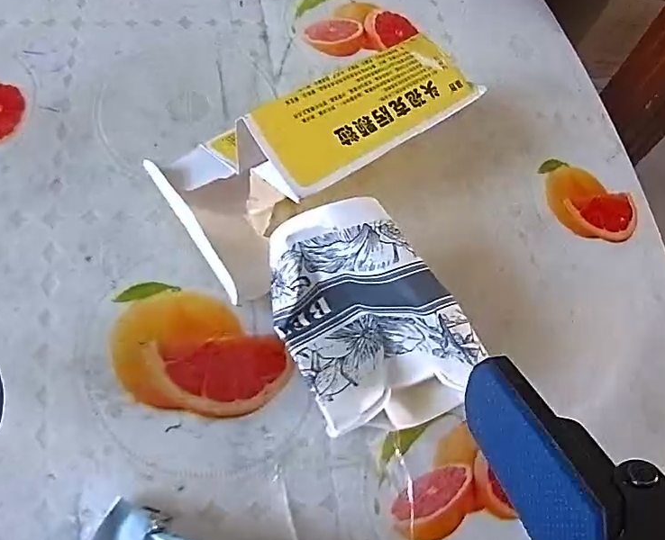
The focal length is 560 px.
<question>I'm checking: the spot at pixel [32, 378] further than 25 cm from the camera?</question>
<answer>nope</answer>
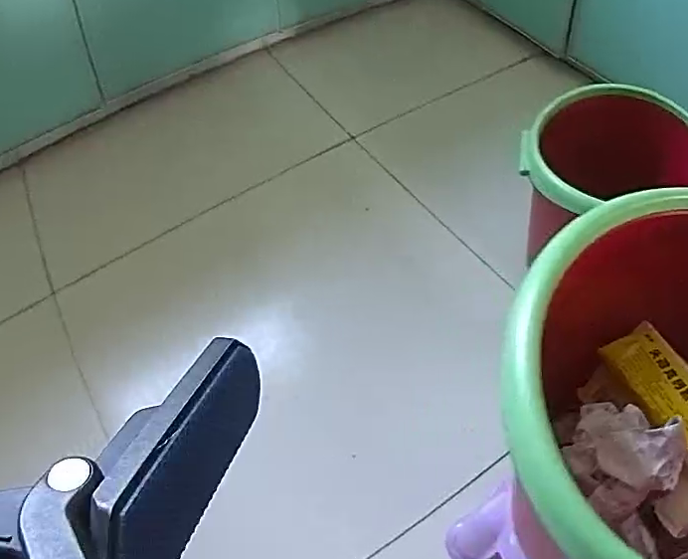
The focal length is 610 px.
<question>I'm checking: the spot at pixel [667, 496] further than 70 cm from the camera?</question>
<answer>nope</answer>
